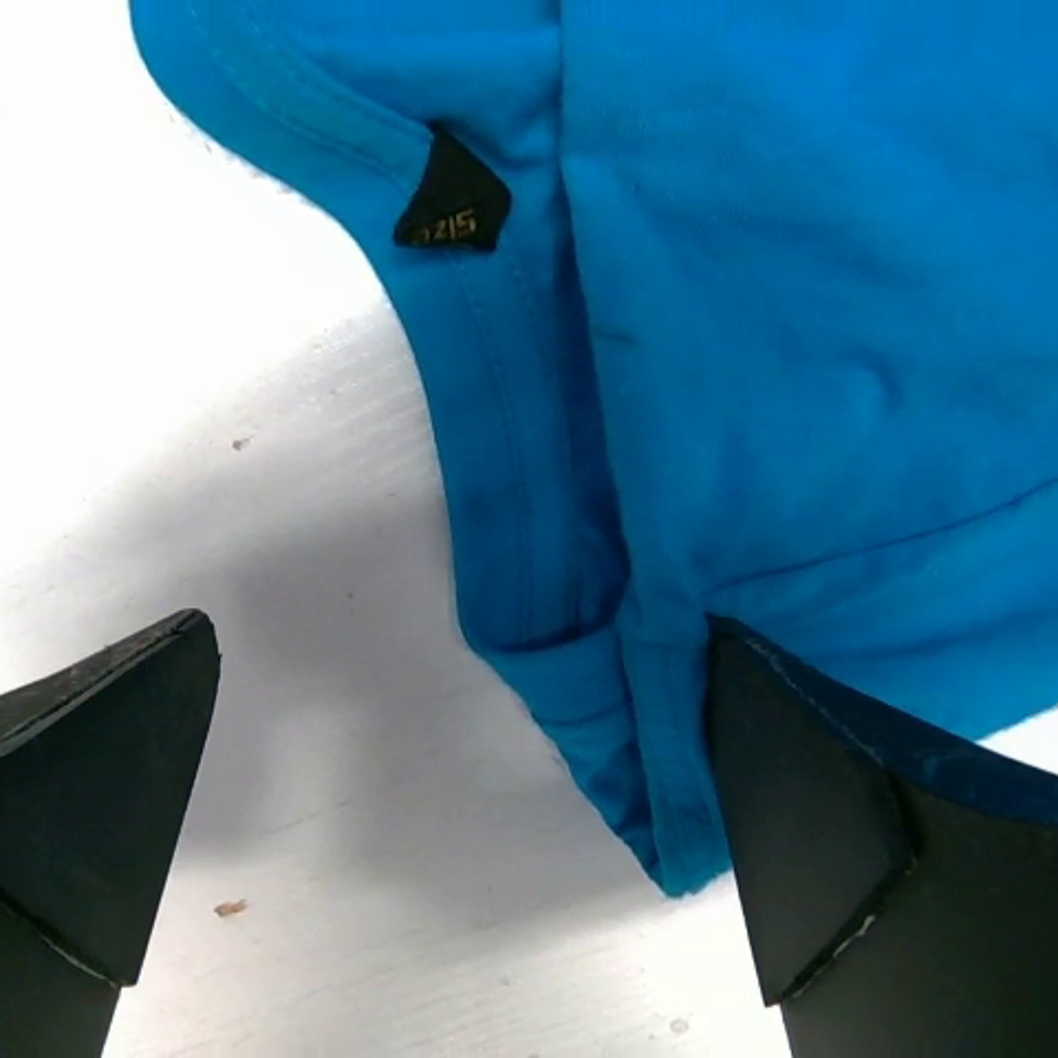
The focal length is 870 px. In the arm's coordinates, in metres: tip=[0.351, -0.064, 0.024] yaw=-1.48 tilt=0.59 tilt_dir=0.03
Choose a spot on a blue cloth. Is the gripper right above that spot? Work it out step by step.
Blue cloth: at (821, 353)
Going straight down, the gripper lands at: (452, 622)
Error right in the image ~ 0.059 m
Error up in the image ~ 0.048 m
Image right, in the arm's axes = (cos(yaw), sin(yaw)) = (cos(-1.48), sin(-1.48)) = (0.091, -0.996)
Image up, in the arm's axes = (-sin(yaw), cos(yaw)) = (0.996, 0.091)
Move = error right * image right + error up * image up = 0.059 * (0.091, -0.996) + 0.048 * (0.996, 0.091) = (0.053, -0.054) m
Goal = tip + move = (0.351, -0.064) + (0.053, -0.054) = (0.404, -0.118) m
Distance to move = sqrt(0.053**2 + (-0.054)**2) = 0.076 m
Lined up (within 0.02 m)? 0.076 >= 0.02, so no
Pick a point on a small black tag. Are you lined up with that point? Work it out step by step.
Small black tag: at (459, 208)
Going straight down, the gripper lands at: (452, 622)
Error right in the image ~ 0.001 m
Error up in the image ~ 0.069 m
Image right, in the arm's axes = (cos(yaw), sin(yaw)) = (cos(-1.48), sin(-1.48)) = (0.091, -0.996)
Image up, in the arm's axes = (-sin(yaw), cos(yaw)) = (0.996, 0.091)
Move = error right * image right + error up * image up = 0.001 * (0.091, -0.996) + 0.069 * (0.996, 0.091) = (0.069, 0.005) m
Goal = tip + move = (0.351, -0.064) + (0.069, 0.005) = (0.420, -0.059) m
Distance to move = sqrt(0.069**2 + 0.005**2) = 0.069 m
Lined up (within 0.02 m)? 0.069 >= 0.02, so no
